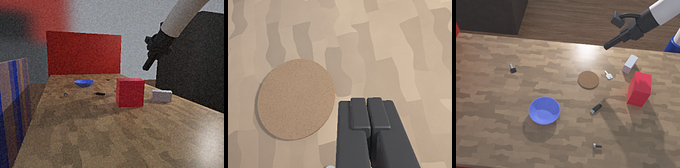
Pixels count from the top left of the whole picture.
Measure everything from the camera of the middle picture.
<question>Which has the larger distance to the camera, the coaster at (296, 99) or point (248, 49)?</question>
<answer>Point (248, 49).</answer>
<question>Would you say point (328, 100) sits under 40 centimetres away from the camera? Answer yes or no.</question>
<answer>Yes.</answer>
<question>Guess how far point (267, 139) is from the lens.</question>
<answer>23.3 centimetres.</answer>
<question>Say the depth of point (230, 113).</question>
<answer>25.1 centimetres.</answer>
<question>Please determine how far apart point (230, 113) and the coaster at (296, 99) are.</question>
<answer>7.8 centimetres.</answer>
